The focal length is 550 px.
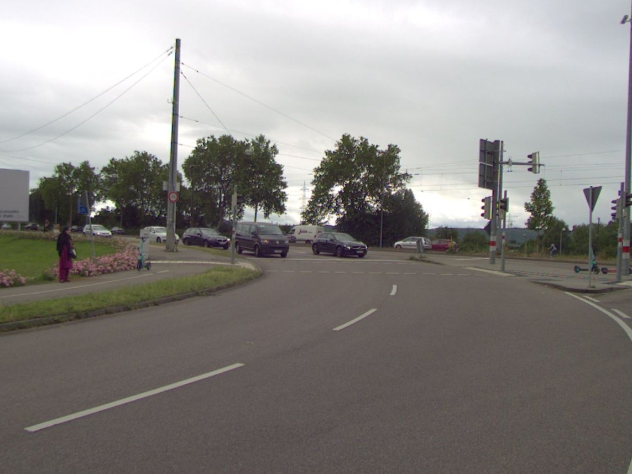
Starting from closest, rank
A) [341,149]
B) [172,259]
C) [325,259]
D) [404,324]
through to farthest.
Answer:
[404,324] → [172,259] → [325,259] → [341,149]

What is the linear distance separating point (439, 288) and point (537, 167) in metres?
19.2

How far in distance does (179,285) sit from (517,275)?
567 inches

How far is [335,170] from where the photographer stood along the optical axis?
71.3 m

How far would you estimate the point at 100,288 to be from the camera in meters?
13.5

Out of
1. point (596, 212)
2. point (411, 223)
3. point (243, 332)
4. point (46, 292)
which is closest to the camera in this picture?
point (243, 332)

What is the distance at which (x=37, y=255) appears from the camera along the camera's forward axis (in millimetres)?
32222

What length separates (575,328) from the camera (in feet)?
33.4

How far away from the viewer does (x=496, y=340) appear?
879 centimetres

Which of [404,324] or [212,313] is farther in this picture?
[212,313]

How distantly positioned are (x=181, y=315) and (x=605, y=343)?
7.22 m

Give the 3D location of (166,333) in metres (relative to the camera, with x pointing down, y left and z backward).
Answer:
(1.51, 2.41, -8.63)

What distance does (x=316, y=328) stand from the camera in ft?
30.9

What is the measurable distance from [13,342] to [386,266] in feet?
64.2

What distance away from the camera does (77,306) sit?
10.2 m

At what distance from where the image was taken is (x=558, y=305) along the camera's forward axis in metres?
13.3

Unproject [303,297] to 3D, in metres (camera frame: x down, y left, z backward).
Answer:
(1.48, 0.33, -13.94)

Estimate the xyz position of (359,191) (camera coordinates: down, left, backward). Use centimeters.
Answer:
(-576, -546, -7311)

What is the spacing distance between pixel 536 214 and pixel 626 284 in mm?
45295

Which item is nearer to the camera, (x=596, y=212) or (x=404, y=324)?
(x=404, y=324)

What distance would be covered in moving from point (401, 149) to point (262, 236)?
47267mm

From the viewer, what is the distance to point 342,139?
74018mm

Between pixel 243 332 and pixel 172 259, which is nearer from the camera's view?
pixel 243 332
